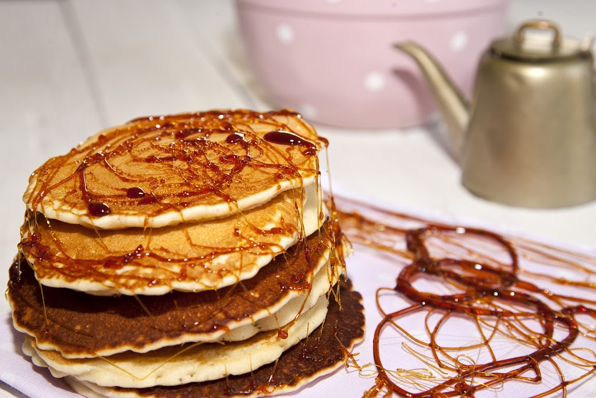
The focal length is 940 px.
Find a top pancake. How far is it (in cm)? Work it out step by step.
Pixel: (176, 169)
Edges: (23, 196), (323, 143)
Span in pixels = √((323 − 23)² + (196 − 143)²) = 305 px
Real span ≈ 11.5 cm
Distance = focal length × real span ÷ span in pixels = 940 × 11.5 ÷ 305 = 35.4 cm
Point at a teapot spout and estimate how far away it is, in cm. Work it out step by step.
Pixel: (442, 91)
Edges: (413, 42), (461, 148)
Span in pixels = √((461 − 413)² + (148 − 42)²) = 116 px
Real span ≈ 6.5 cm
Distance = focal length × real span ÷ span in pixels = 940 × 6.5 ÷ 116 = 52.7 cm
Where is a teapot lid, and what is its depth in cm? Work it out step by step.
Pixel: (538, 43)
Edges: (492, 43), (586, 50)
Span in pixels = √((586 − 492)² + (50 − 43)²) = 94 px
Real span ≈ 4.8 cm
Distance = focal length × real span ÷ span in pixels = 940 × 4.8 ÷ 94 = 48.0 cm
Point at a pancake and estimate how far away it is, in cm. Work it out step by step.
Pixel: (171, 309)
Edges: (16, 328), (330, 288)
Span in pixels = √((330 − 16)² + (328 − 288)²) = 317 px
Real span ≈ 11.3 cm
Distance = focal length × real span ÷ span in pixels = 940 × 11.3 ÷ 317 = 33.5 cm
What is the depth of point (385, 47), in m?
0.54
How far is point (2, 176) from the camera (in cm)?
52.2
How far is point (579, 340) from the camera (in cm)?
38.0
